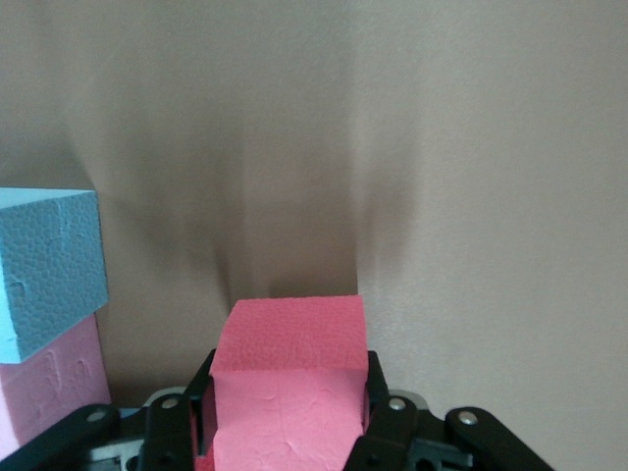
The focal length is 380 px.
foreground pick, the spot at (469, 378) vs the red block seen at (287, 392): the red block seen at (287, 392)
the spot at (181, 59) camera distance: 16.9 centimeters
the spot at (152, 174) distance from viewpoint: 18.2 centimeters
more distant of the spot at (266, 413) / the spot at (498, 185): the spot at (498, 185)
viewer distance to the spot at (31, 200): 15.2 centimeters
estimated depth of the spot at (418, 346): 19.9 centimeters
